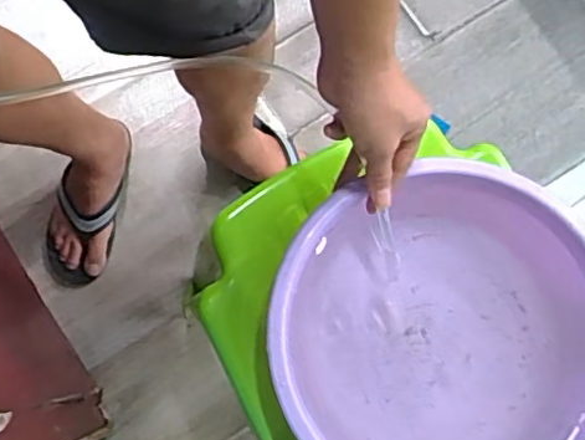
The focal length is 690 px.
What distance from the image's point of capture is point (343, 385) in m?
0.671

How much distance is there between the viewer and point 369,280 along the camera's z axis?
70.7 cm

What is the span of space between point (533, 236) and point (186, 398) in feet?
1.988

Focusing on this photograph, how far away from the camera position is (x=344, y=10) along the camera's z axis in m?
0.488

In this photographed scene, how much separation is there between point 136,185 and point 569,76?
2.526ft

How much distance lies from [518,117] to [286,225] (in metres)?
0.644

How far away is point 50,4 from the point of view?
113.6 centimetres

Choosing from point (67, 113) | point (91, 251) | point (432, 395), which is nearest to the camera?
point (432, 395)

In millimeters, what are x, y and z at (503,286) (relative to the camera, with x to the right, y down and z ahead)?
(212, 67, 716)

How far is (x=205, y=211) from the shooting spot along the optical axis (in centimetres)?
112.9

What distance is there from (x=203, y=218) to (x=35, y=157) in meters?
0.296

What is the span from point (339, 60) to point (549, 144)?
779 millimetres

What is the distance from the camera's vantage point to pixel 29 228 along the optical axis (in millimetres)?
1110

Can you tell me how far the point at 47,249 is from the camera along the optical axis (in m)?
1.103

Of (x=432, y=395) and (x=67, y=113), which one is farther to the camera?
(x=67, y=113)

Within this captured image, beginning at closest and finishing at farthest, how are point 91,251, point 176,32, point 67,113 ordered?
point 176,32 < point 67,113 < point 91,251

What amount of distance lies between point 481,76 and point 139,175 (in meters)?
0.612

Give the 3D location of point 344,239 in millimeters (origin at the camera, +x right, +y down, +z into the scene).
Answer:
(51, 19, 688)

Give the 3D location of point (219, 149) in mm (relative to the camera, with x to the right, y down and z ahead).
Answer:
(-113, -107, 1056)

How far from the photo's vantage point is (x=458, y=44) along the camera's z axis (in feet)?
4.110

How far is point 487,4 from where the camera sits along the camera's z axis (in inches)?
49.87

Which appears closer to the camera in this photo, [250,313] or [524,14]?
[250,313]
